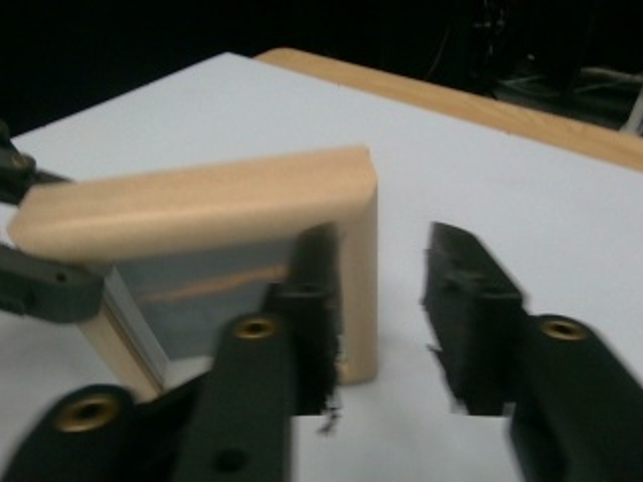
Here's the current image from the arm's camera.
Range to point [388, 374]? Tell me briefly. I'd estimate 222 millimetres.
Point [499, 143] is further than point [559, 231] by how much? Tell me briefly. 86 millimetres behind.
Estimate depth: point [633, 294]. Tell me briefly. The depth is 244 millimetres.
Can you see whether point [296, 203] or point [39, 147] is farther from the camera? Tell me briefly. I think point [39, 147].
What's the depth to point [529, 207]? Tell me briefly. Point [529, 207] sits about 307 millimetres away.
